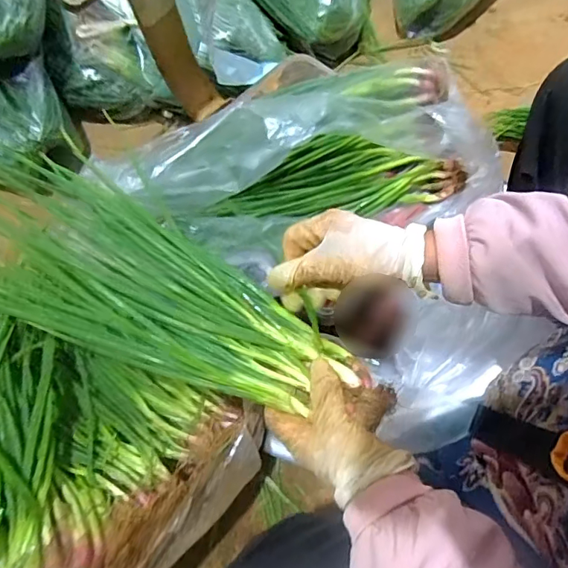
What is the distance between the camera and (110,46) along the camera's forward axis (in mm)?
961

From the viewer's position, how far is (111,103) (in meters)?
1.01

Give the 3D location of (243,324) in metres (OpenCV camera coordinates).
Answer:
(-0.032, 0.035, 0.436)

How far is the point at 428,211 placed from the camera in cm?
63.9

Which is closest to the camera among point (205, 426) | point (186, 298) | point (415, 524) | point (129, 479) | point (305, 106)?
point (415, 524)

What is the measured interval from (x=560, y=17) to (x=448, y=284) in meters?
0.98

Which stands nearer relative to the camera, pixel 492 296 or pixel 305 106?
pixel 492 296

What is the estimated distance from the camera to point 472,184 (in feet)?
1.89

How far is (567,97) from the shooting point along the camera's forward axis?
505 millimetres

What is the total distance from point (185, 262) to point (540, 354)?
34.2 cm

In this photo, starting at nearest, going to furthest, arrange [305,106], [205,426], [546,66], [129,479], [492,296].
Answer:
[492,296] < [305,106] < [129,479] < [205,426] < [546,66]

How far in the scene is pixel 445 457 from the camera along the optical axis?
52.5 centimetres

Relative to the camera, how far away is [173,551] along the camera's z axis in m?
0.57

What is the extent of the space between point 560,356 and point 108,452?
480 mm

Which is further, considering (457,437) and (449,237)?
(457,437)

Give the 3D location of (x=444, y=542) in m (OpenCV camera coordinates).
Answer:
(0.102, 0.164, 0.305)

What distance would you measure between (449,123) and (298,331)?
27.5 cm

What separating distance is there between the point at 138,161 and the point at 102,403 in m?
0.29

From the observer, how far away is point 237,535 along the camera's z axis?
0.77m

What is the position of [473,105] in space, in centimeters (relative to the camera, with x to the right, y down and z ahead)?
(37.7, -35.1, 97.4)

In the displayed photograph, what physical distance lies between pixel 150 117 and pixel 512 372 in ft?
2.76

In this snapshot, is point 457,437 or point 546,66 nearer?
point 457,437

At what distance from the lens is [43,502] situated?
50.7 cm
